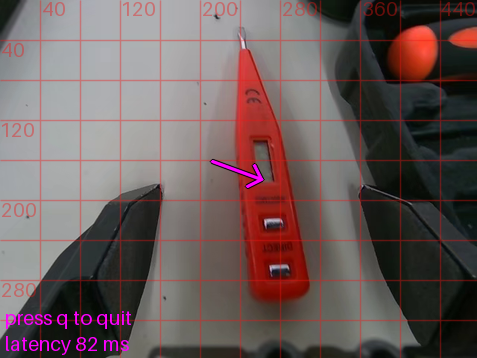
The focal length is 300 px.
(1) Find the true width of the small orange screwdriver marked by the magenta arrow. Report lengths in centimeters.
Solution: 1.6
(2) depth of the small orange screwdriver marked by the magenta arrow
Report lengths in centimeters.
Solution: 9.9
